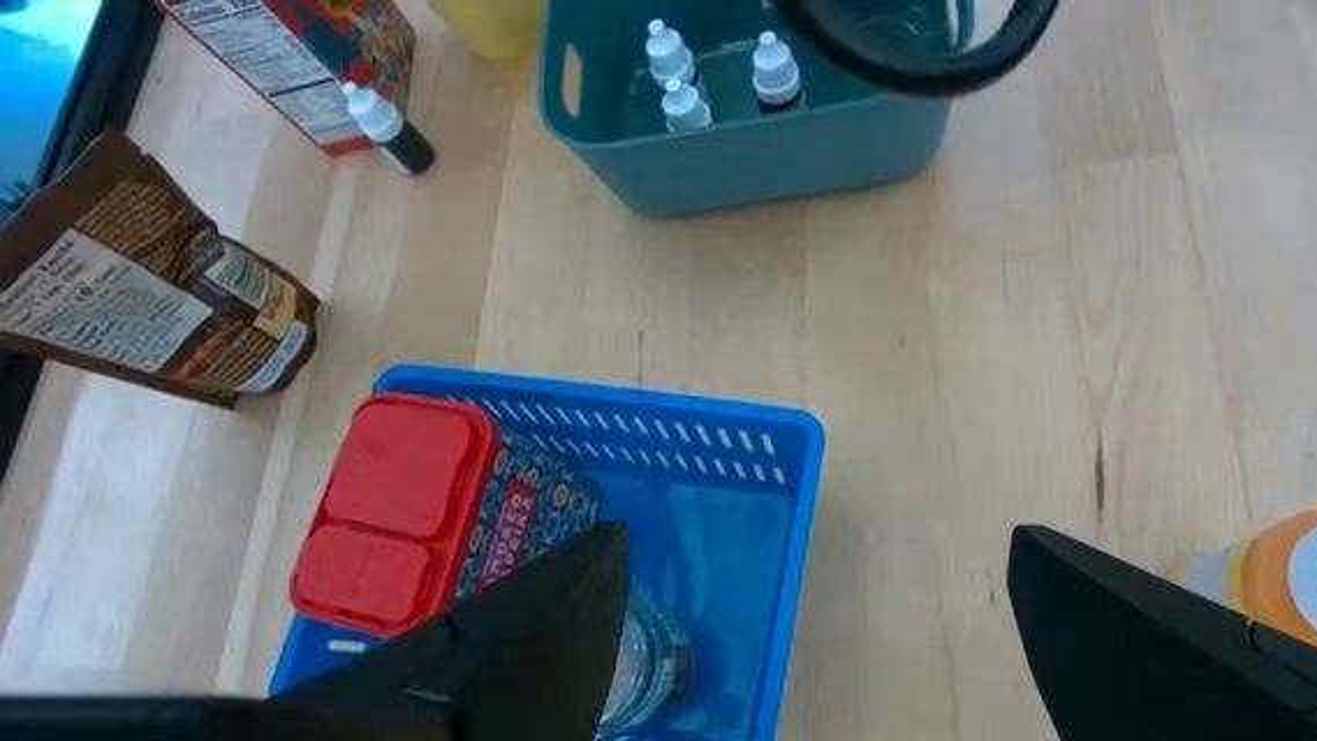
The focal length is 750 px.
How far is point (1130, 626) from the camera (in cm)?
7.7
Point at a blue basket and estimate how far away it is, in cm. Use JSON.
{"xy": [702, 464], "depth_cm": 25.6}
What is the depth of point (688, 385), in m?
0.290
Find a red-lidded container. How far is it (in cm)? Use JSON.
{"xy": [373, 582], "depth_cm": 19.6}
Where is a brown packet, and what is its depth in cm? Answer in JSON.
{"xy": [142, 299], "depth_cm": 27.2}
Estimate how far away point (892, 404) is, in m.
0.270
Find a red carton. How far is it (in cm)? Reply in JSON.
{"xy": [302, 45], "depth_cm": 30.9}
